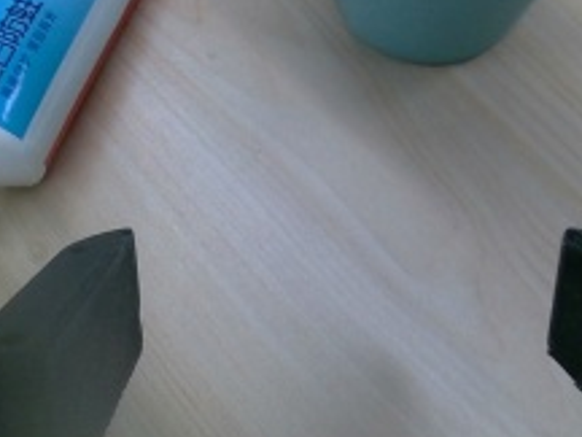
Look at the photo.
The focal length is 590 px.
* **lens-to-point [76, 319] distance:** 7 cm
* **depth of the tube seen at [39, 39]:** 16 cm
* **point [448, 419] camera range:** 16 cm
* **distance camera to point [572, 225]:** 18 cm
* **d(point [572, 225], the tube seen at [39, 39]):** 17 cm
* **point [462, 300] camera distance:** 17 cm
